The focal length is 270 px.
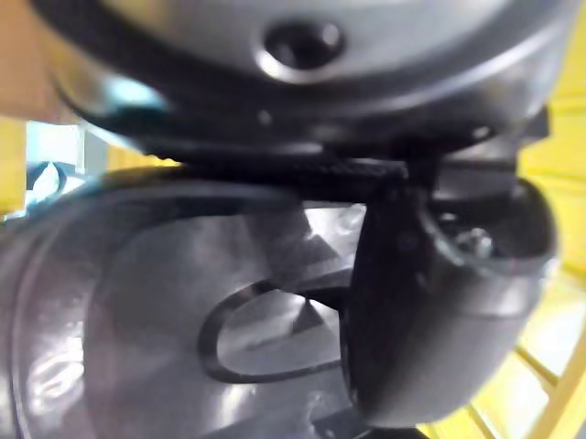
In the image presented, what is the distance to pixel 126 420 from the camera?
0.089 meters

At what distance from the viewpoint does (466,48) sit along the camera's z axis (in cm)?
4.2

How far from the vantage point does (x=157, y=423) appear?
0.307ft

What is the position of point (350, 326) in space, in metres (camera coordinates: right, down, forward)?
(0.012, 0.023, 0.070)

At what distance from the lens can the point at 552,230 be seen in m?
0.047

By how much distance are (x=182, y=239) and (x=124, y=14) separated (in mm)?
50

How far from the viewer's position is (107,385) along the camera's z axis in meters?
0.084

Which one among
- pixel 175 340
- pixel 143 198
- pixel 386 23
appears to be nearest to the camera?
pixel 386 23

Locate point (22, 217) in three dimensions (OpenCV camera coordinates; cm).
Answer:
(-6.4, -0.4, 6.1)

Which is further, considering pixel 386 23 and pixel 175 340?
pixel 175 340

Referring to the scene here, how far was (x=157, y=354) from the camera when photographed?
89 mm

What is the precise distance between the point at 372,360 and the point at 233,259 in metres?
0.048

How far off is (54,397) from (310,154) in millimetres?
96

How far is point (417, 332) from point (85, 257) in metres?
0.080

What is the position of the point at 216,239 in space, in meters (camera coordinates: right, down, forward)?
(-0.025, 0.001, 0.079)

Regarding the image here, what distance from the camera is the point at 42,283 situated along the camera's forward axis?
67 mm

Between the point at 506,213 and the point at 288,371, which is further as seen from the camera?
the point at 288,371

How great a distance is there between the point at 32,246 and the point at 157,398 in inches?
2.41

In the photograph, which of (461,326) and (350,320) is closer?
(461,326)

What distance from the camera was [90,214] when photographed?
0.063 meters

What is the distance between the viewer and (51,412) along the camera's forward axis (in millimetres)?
74

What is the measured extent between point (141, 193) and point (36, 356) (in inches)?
2.09

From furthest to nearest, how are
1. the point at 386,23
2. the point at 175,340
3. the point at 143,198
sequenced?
1. the point at 175,340
2. the point at 143,198
3. the point at 386,23
